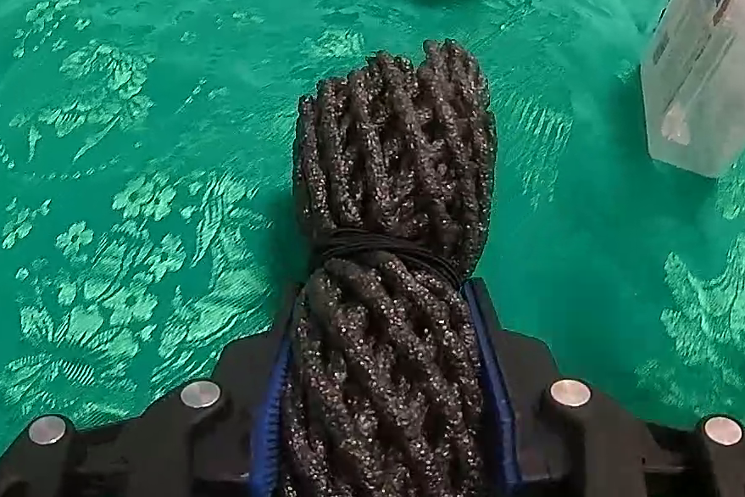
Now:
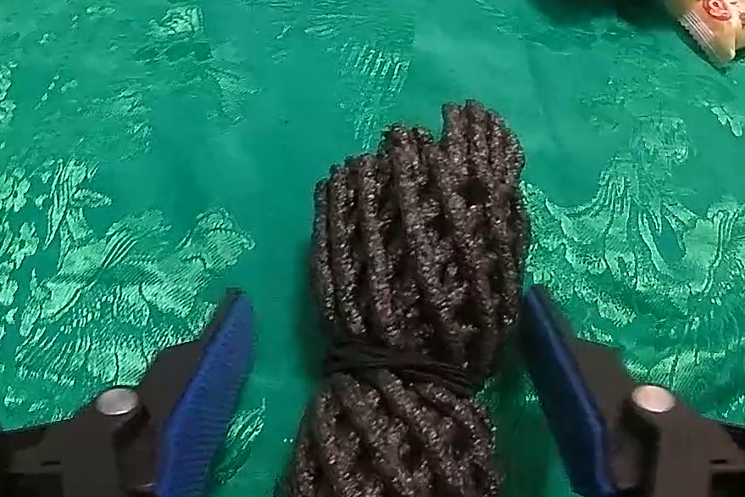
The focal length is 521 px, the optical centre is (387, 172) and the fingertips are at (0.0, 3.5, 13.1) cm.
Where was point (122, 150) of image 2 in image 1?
[285, 173]
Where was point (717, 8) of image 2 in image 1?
out of view
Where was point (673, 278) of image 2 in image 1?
out of view
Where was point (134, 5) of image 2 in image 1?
[285, 19]
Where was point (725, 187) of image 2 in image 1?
out of view
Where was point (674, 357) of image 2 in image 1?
out of view
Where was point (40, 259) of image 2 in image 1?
[186, 276]
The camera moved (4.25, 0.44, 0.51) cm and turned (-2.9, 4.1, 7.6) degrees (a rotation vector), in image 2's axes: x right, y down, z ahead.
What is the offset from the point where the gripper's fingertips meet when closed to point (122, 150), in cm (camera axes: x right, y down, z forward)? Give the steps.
Same point in image 1: (285, 173)
Lens distortion: too large to triangulate
Estimated depth ≈ 15.4 cm
Right of the camera ≈ -8.7 cm
Down from the camera ≈ -0.7 cm
From the fingertips = (right, down, depth) - fingertips = (-8.7, -0.7, 15.4) - (0.0, 3.5, 13.1) = (-8.7, -4.2, 2.3) cm
Between the fingers? no
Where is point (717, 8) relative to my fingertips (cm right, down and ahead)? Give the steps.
Same point in image 1: out of view, so can't triangulate
Estimated depth ≈ 19.1 cm
Right of the camera ≈ 14.8 cm
Down from the camera ≈ -7.4 cm
From the fingertips = (right, down, depth) - fingertips = (14.8, -7.4, 19.1) - (0.0, 3.5, 13.1) = (14.8, -10.9, 6.0) cm
Between the fingers? no
